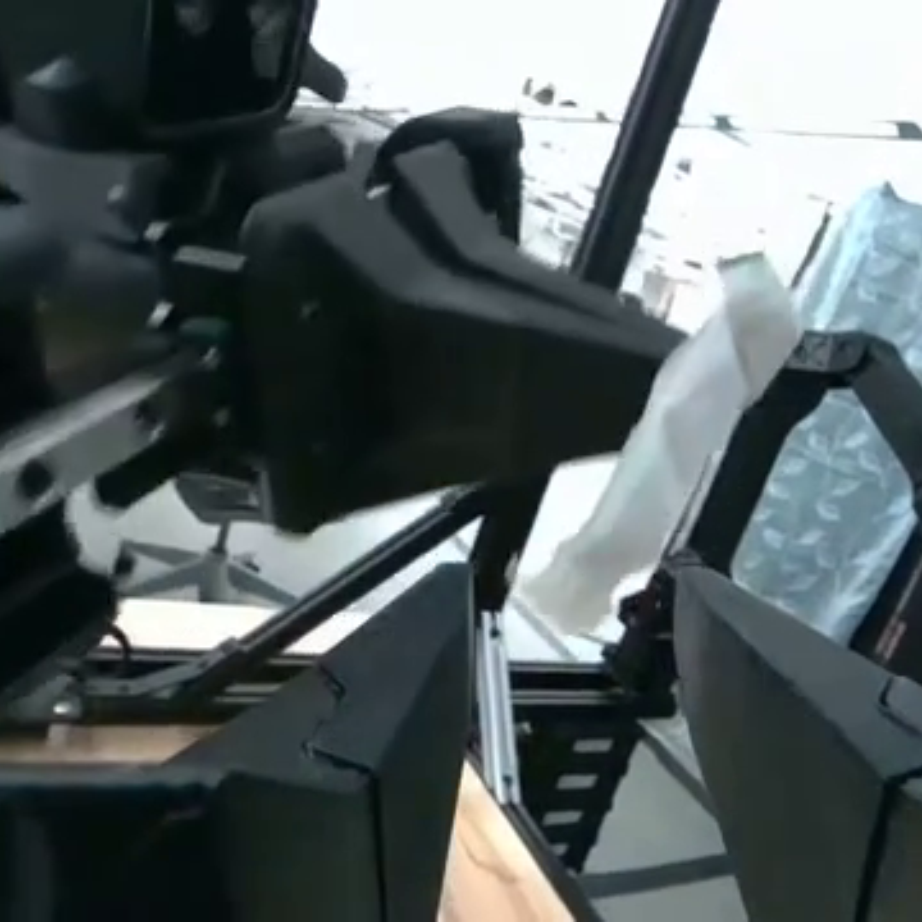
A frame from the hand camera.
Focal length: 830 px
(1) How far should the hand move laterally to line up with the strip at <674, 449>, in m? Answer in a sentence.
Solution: The off-center distance of the strip at <674, 449> from the gripper centerline is 0.015 meters to the right.
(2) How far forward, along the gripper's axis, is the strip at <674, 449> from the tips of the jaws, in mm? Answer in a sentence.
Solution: Measured along the approach axis, the fingertips are short of the strip at <674, 449> by 17 millimeters.
